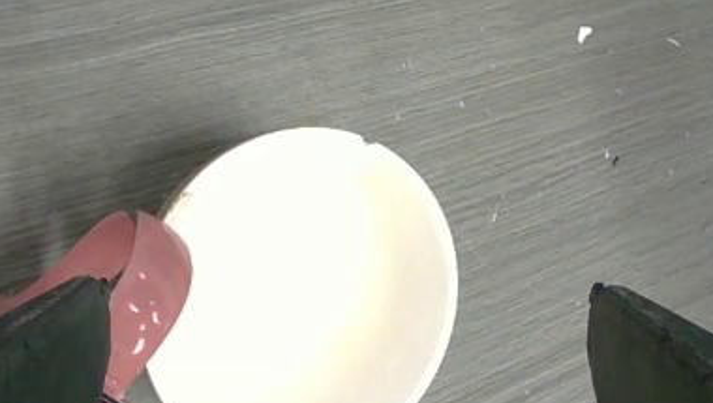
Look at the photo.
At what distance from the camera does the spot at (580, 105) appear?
16.0 inches.
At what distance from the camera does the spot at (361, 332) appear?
12.4 inches.
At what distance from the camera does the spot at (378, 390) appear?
11.7 inches.
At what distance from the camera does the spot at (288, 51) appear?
12.9 inches.
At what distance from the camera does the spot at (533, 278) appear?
15.7 inches.
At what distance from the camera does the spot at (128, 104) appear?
11.8 inches.
